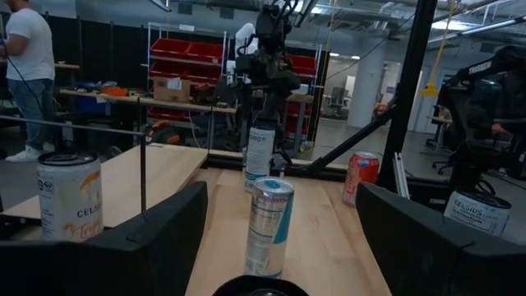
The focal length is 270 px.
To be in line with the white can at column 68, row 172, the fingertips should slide 8 in left.
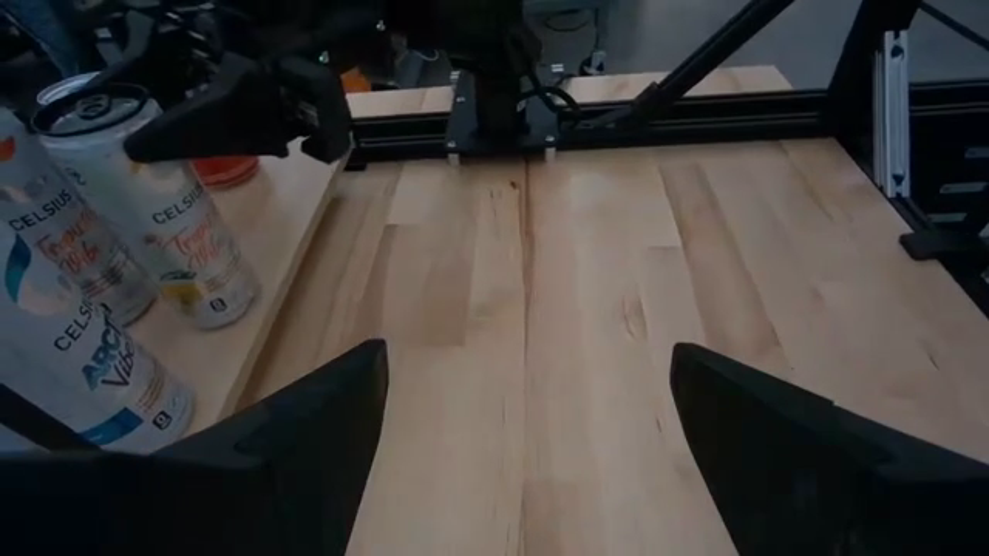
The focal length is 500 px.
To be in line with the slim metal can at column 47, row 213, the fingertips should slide 11 in left.
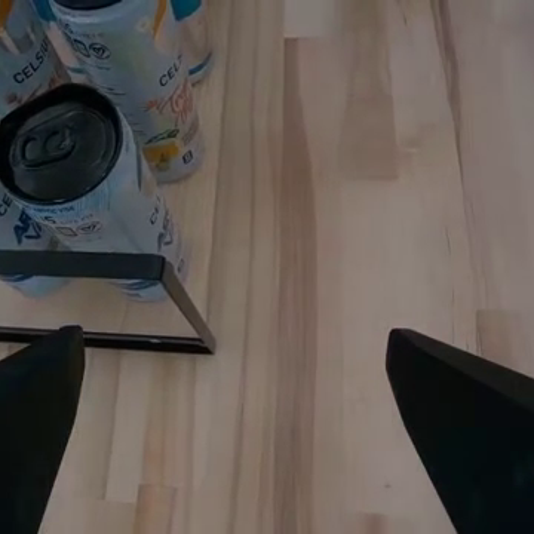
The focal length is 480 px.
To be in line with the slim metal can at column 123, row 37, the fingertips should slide 2 in left.
